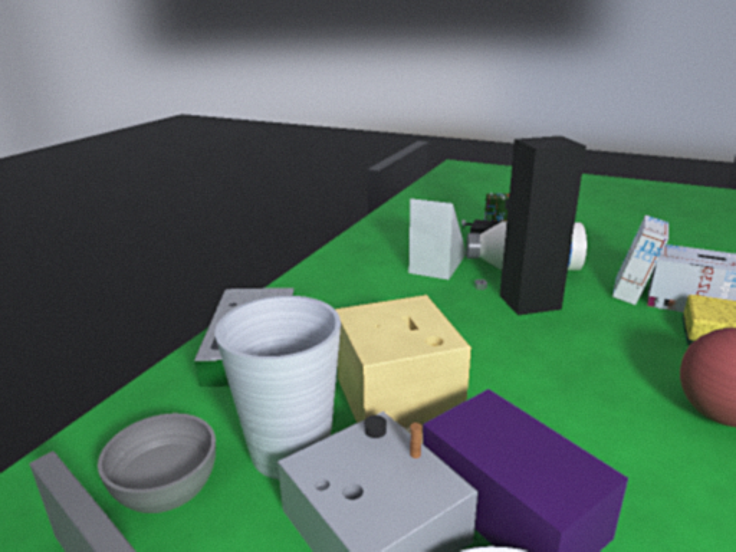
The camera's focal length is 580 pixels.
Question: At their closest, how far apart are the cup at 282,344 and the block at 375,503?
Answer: 13mm

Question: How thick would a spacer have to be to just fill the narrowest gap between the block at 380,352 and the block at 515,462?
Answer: 27mm

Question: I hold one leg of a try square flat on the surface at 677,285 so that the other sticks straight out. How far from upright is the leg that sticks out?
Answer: 90°

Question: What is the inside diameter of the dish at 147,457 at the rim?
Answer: 70mm

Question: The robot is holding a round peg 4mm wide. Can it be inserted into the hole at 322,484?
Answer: yes

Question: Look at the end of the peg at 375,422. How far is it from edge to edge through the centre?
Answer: 15mm

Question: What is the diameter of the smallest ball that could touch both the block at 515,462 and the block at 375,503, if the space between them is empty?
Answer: 7mm

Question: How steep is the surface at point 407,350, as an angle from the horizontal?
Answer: 1°

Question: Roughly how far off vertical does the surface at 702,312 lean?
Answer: 89°

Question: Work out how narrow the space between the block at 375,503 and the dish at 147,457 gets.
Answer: 53mm

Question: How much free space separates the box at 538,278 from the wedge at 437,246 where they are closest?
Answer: 67mm

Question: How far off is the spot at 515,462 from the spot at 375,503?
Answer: 86mm

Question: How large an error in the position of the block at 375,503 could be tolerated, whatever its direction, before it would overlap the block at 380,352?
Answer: 19mm

